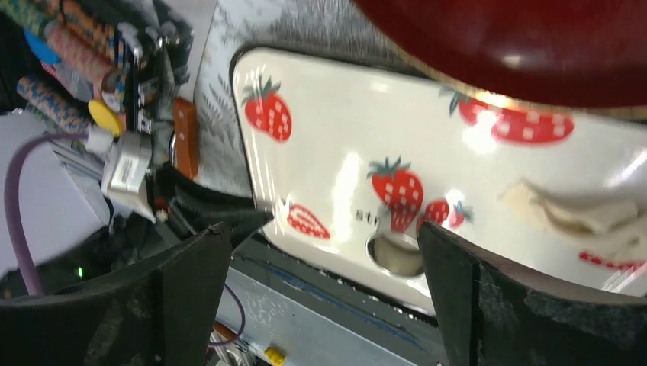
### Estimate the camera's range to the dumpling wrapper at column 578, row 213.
about 21.6 cm

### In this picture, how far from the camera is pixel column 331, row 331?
about 55.2 cm

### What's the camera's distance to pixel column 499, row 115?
about 21.2 cm

